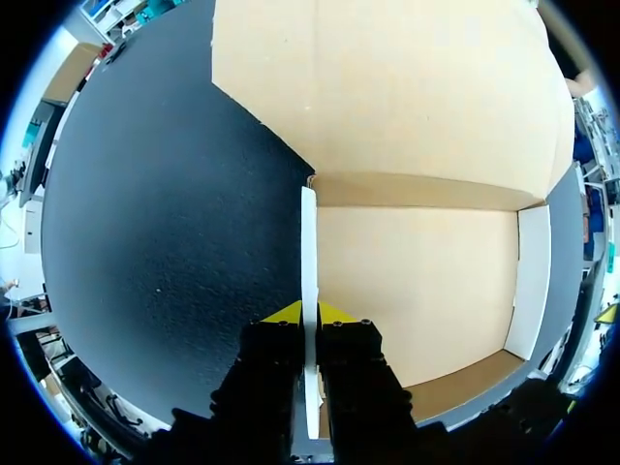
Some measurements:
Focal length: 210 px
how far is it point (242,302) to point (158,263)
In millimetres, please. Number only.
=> 69
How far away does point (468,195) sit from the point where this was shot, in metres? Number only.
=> 0.11
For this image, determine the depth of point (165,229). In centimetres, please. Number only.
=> 11
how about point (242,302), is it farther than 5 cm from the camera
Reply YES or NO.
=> YES
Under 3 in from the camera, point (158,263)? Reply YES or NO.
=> NO
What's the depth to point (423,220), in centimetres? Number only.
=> 11
